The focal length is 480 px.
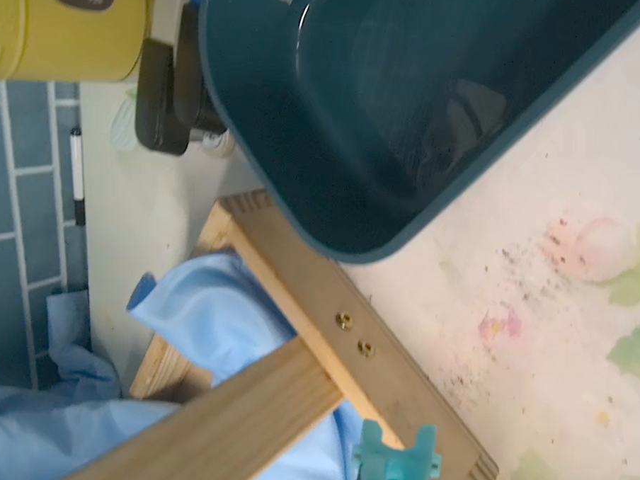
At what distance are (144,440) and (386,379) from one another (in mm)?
136

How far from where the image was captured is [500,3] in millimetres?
234

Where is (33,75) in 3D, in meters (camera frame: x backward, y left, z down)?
(-0.329, 0.173, -0.094)

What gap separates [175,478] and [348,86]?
0.220 m

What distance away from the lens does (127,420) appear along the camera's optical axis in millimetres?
441

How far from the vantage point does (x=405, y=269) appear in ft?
0.999

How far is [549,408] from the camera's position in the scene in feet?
0.851

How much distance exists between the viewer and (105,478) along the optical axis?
204 millimetres

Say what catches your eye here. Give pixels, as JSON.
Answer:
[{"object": "teal clothespin", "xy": [393, 475]}]

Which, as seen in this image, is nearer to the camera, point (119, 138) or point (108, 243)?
point (119, 138)

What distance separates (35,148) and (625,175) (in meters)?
0.541

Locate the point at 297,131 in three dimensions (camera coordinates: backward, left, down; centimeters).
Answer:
(-29.8, 1.1, -6.0)

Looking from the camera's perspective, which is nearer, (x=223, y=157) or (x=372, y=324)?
(x=372, y=324)

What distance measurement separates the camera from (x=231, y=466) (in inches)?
8.97

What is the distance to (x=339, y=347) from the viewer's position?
0.285 metres

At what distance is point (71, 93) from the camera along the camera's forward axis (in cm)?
54.2

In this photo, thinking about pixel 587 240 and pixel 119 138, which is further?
pixel 119 138

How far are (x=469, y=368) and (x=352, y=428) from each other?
0.087 metres
